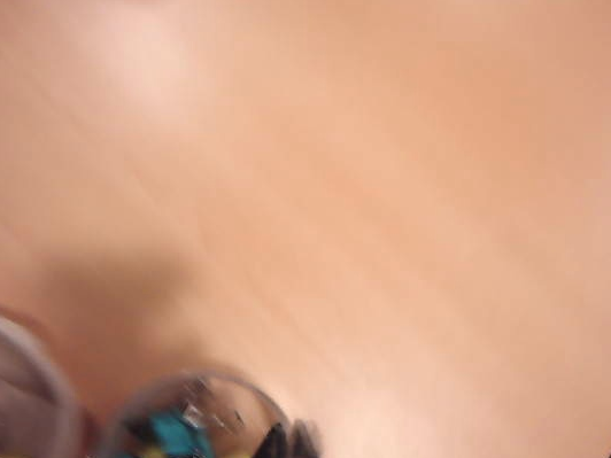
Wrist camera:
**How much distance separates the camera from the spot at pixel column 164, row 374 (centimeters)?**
30.7 cm.

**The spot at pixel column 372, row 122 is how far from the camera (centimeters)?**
35.1 cm.

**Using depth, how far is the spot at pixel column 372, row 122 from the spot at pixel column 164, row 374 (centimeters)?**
20.6 cm.

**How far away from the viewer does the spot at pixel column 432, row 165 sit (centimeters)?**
34.6 cm.

